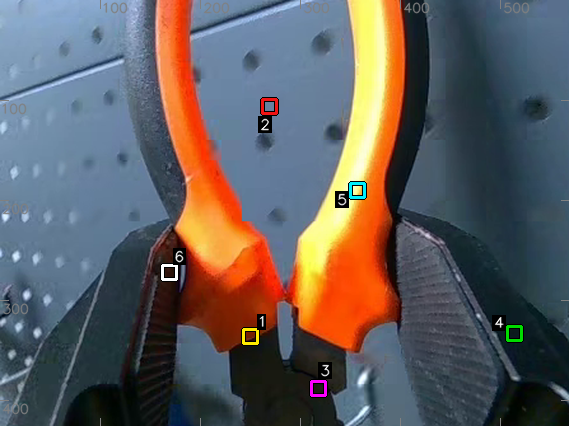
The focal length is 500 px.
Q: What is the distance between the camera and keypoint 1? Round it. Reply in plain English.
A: Roughly 9cm.
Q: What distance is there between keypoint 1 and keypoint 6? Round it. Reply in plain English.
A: It comes to 2cm.
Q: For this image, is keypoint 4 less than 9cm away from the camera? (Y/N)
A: Y.
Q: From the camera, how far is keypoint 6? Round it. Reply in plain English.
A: About 8cm from the camera.
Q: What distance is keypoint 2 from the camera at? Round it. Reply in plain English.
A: Depth: 15cm.
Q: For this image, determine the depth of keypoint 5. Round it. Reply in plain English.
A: Around 9cm.
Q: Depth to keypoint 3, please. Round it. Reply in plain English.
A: That's 9cm.
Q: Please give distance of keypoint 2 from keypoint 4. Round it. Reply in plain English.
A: Somewhere around 10cm.
